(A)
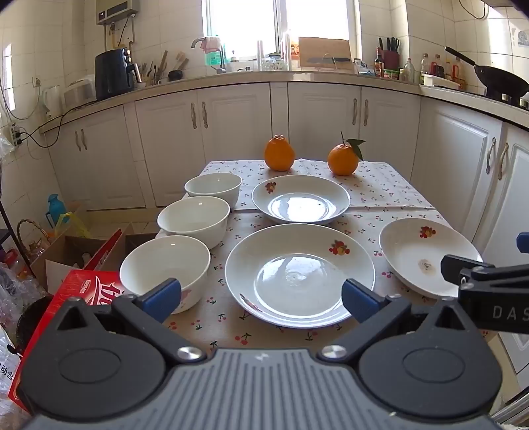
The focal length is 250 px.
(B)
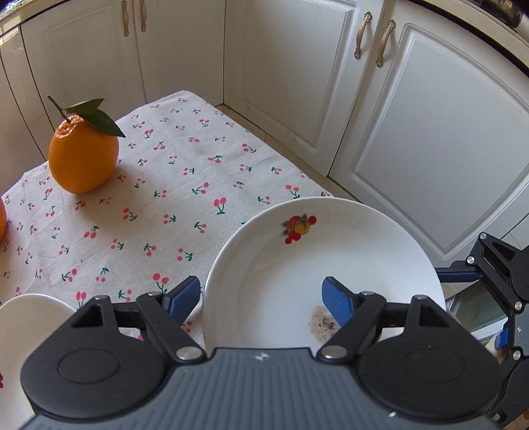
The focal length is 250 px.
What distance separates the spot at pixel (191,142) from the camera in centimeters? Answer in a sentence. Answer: From the lens, the spot at pixel (191,142) is about 26.9 cm away.
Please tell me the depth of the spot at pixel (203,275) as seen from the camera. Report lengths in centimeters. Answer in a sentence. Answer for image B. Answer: The spot at pixel (203,275) appears at a camera distance of 18.6 cm.
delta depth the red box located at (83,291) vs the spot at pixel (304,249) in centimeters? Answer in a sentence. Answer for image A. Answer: Depth-wise, the red box located at (83,291) exceeds the spot at pixel (304,249) by 11.5 cm.
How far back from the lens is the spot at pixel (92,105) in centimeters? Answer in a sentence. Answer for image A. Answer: In camera coordinates, the spot at pixel (92,105) has a depth of 108.9 cm.
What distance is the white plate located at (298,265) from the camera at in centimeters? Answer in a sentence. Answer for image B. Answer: Looking through the camera, the white plate located at (298,265) is about 19.0 cm away.
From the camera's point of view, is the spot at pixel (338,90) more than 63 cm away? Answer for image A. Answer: Yep
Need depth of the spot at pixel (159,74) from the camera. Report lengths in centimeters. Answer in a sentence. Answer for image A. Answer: By my estimate, the spot at pixel (159,74) is 142.4 cm from the camera.
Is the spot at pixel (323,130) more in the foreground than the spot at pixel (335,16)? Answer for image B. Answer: Nope
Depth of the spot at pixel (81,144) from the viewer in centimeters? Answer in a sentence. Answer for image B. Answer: Seen from the camera, the spot at pixel (81,144) lies at a depth of 17.2 cm.
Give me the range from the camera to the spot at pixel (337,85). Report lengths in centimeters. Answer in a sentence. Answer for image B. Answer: The camera is separated from the spot at pixel (337,85) by 62.6 cm.
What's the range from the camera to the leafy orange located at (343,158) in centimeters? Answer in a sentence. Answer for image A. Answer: The leafy orange located at (343,158) lies at roughly 58.3 cm from the camera.
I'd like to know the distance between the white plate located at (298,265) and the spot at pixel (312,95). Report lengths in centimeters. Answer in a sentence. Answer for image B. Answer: The spot at pixel (312,95) lies at a distance from the white plate located at (298,265) of about 70.7 cm.
